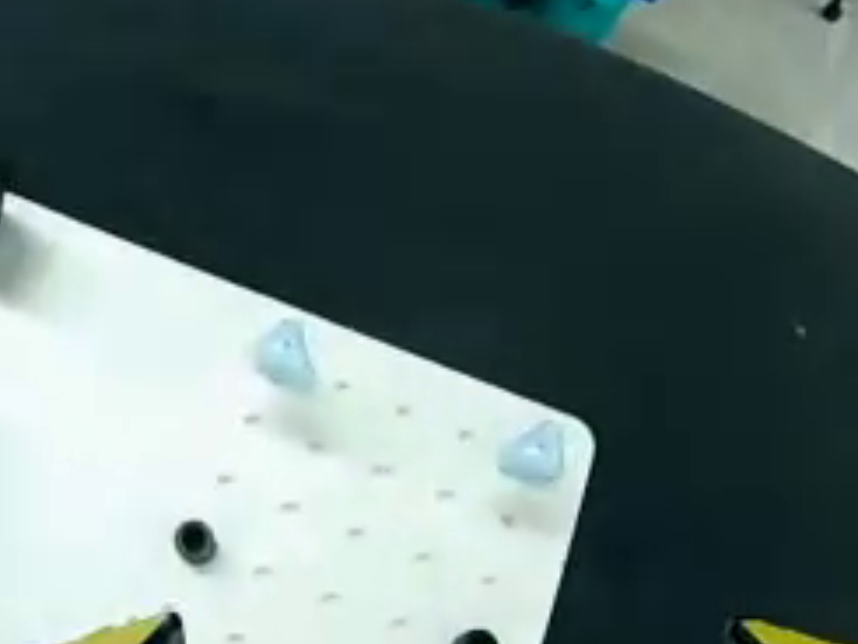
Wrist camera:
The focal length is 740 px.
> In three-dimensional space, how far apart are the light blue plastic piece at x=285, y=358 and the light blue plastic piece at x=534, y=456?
Just about 6.8 centimeters.
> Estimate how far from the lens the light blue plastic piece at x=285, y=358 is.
It's about 18.2 centimeters away.
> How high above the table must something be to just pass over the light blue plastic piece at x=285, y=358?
Its top is 4.3 centimeters up.
